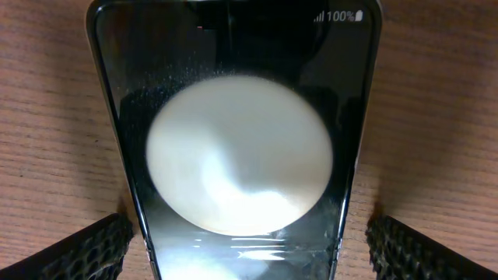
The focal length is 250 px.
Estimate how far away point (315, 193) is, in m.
0.08
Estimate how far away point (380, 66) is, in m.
0.07
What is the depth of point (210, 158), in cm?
7.3
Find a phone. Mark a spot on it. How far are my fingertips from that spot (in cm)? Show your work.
Where the fingertips would meet: pixel (248, 229), depth ≈ 9.5 cm
Phone: pixel (168, 43), depth ≈ 6.2 cm
Ahead = object depth − fingertip depth = 6.2 − 9.5 = -3.3 cm
Right of the fingertips ≈ -1.9 cm
Down from the fingertips ≈ -5.7 cm
Straight-line distance = √(ahead² + right² + down²) = √((-3.3)² + (-1.9)² + (-5.7)²) = 6.9 cm
